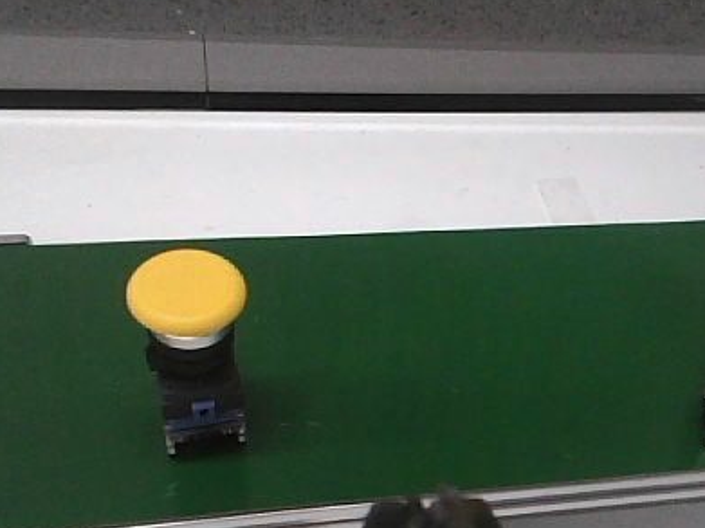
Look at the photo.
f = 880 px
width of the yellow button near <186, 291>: 0.038 m
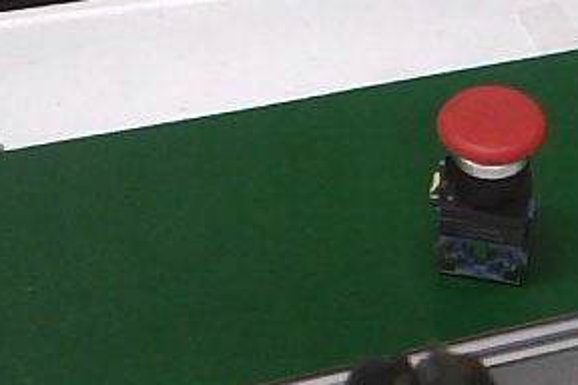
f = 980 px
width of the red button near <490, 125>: 0.038 m
